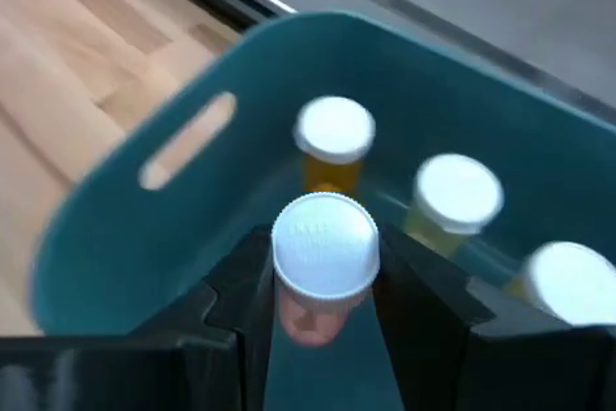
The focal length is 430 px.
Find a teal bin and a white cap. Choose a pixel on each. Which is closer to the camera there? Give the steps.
Teal bin: at (607, 193), depth: about 14.1 cm
White cap: at (325, 235), depth: about 9.6 cm
Depths: 9.6 < 14.1
Closer: white cap
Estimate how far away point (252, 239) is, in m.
0.097
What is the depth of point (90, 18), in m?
0.283
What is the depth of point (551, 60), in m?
1.321
